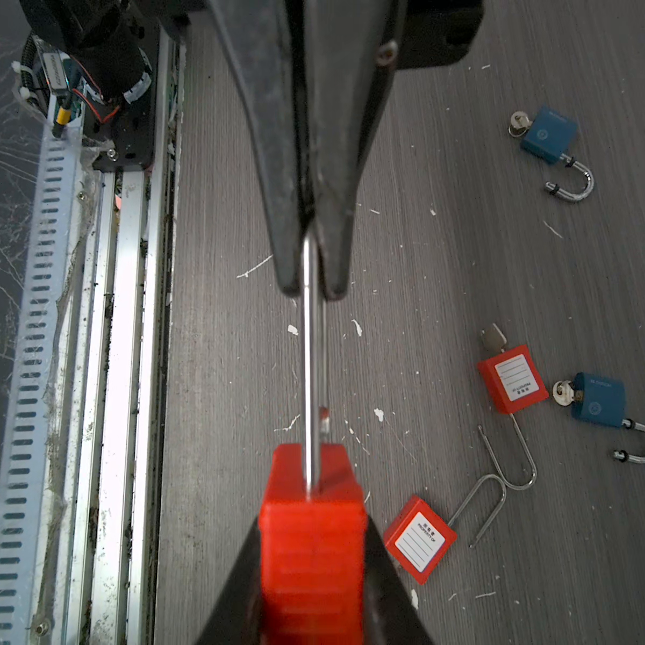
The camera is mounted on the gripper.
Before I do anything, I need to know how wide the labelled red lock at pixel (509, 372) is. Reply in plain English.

Maybe 4.3 cm.

